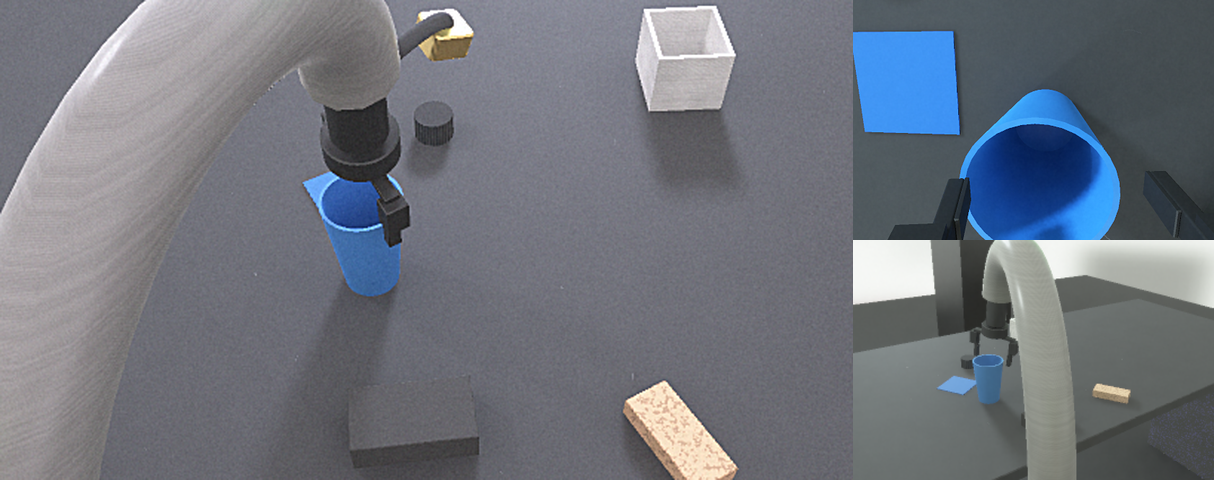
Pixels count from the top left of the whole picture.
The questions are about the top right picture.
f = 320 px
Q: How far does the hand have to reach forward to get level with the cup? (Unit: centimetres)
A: I'd say 6.4 centimeters.
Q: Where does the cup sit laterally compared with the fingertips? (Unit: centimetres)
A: About 0.1 centimeters left, I think.
